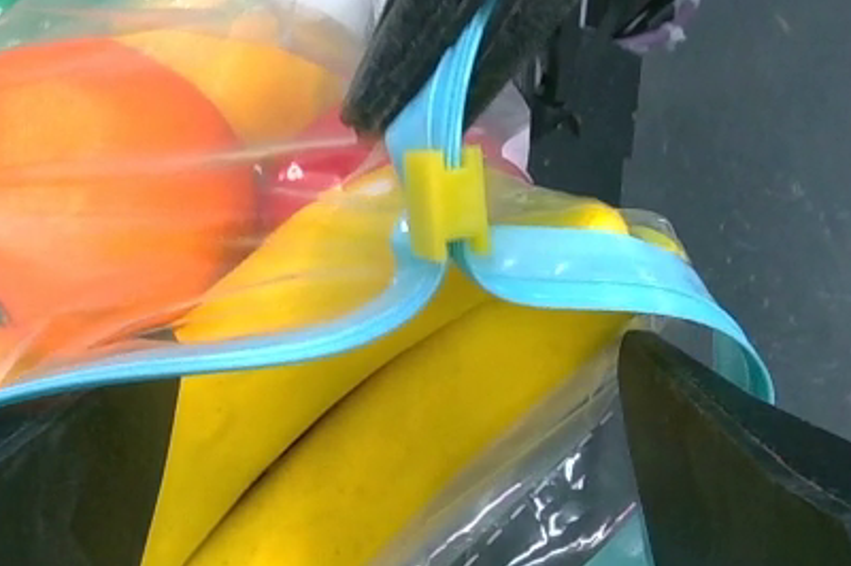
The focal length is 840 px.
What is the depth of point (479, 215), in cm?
10.8
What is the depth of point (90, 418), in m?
0.110
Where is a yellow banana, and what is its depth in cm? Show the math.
Location: (326, 509)
Endpoints: (290, 451), (380, 550)
Size in the image = sqrt((380 - 290)**2 + (550 - 451)**2) = 134 px
Physical size ~ 2.4 cm
Depth = focal length * physical size / size in the image = 840 * 2.4 / 134 = 15.0 cm
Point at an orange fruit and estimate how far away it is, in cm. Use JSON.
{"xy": [9, 169], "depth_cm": 15.9}
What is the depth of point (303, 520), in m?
0.141
